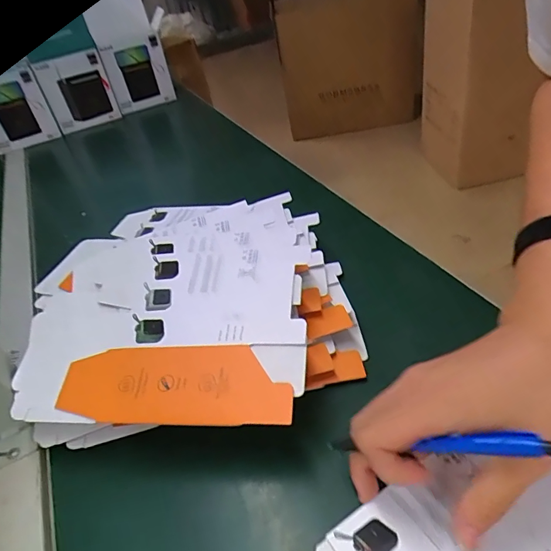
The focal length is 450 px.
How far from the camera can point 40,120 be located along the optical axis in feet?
3.126

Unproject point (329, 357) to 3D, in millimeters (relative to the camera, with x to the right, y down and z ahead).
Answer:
(46, 69, 380)

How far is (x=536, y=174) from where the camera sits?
336 mm

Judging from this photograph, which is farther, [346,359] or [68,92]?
[68,92]

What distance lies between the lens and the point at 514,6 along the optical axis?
141.6 cm

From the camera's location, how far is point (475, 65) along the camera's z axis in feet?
4.895

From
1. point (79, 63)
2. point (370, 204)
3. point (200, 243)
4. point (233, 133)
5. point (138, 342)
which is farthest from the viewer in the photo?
point (370, 204)

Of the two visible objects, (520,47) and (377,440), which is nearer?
(377,440)

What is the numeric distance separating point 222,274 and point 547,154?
10.65 inches

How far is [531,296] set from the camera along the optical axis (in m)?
0.287

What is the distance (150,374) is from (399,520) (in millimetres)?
199

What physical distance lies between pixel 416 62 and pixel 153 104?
73.87 inches

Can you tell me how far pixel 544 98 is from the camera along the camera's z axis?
359mm

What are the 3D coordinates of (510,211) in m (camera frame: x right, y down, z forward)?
(0.805, -0.218, 1.538)

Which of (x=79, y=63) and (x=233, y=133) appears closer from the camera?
(x=79, y=63)

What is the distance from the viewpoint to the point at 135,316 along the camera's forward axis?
1.244 feet

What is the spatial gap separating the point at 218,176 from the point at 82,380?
0.946 m

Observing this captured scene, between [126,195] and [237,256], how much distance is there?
2.770 feet

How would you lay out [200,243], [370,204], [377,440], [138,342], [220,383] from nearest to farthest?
[377,440] < [220,383] < [138,342] < [200,243] < [370,204]

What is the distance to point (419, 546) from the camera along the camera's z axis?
26.5 centimetres

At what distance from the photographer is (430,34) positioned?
1645 mm

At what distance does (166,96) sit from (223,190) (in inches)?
12.69

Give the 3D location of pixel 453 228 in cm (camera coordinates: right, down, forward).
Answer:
(63.7, -16.7, 160.5)
